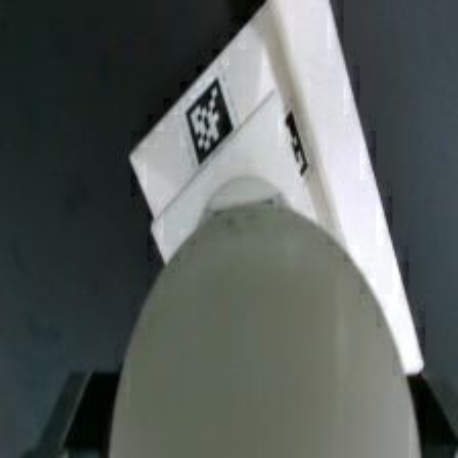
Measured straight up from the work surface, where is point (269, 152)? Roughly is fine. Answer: around 6 centimeters
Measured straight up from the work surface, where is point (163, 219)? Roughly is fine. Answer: around 6 centimeters
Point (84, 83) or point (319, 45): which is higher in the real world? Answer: point (319, 45)
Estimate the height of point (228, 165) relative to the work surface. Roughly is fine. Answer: around 6 centimeters
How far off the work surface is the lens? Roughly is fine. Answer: around 19 centimeters
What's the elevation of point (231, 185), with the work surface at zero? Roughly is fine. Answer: around 6 centimeters
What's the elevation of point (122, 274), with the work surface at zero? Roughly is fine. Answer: around 0 centimeters
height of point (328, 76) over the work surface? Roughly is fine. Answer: around 3 centimeters
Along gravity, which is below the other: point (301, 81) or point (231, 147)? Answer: point (301, 81)
